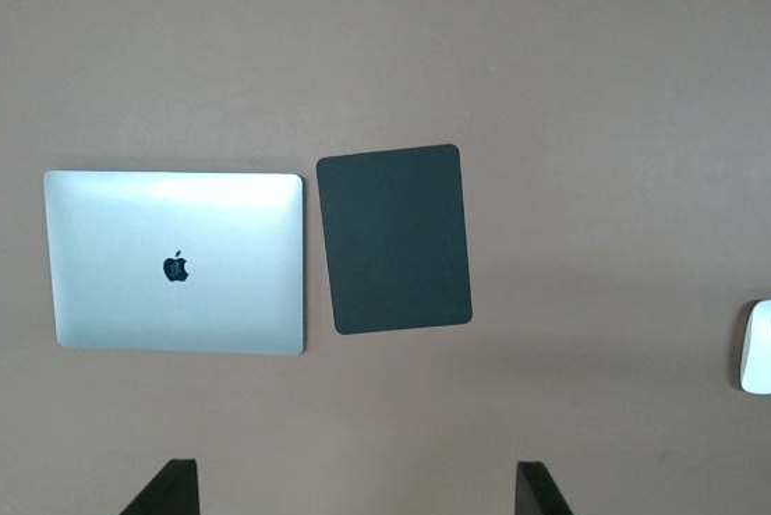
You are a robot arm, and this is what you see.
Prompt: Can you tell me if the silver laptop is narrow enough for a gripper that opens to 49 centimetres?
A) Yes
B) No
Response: A)

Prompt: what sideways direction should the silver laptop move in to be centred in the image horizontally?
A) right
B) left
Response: A)

